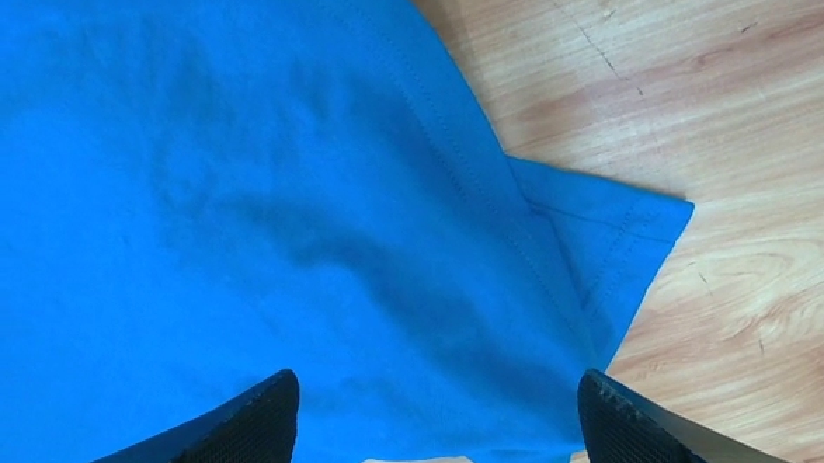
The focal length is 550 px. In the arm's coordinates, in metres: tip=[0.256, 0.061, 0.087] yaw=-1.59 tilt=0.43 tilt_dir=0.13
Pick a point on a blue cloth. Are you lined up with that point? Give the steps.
Blue cloth: at (260, 180)
Where the gripper would land: (452, 295)
Offset right in the image ≈ -0.070 m
Offset up in the image ≈ 0.042 m
Image right, in the arm's axes = (cos(yaw), sin(yaw)) = (cos(-1.59), sin(-1.59)) = (-0.019, -1.000)
Image up, in the arm's axes = (-sin(yaw), cos(yaw)) = (1.000, -0.019)
Move = offset right × image right + offset up × image up = -0.070 × (-0.019, -1.000) + 0.042 × (1.000, -0.019) = (0.043, 0.069) m
Target = tip + move = (0.256, 0.061) + (0.043, 0.069) = (0.299, 0.130) m
Distance to move = √(0.043² + 0.069²) = 0.081 m
Lined up (within 0.02 m)? 0.081 ≥ 0.02, so no
